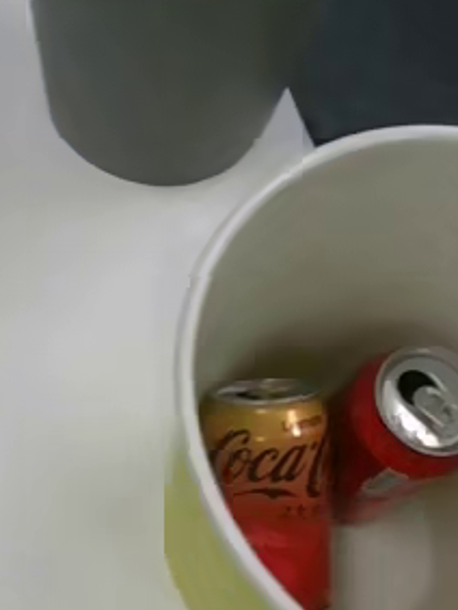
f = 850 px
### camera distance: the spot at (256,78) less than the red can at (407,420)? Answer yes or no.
No

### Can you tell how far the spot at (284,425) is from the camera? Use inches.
Close to 14.9 inches.

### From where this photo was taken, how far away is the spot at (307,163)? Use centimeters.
Looks like 30.3 centimeters.

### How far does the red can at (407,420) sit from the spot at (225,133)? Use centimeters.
Best guess: 24.0 centimeters.

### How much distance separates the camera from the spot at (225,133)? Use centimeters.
54.9 centimeters or so.

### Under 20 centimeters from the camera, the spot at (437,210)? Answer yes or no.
No

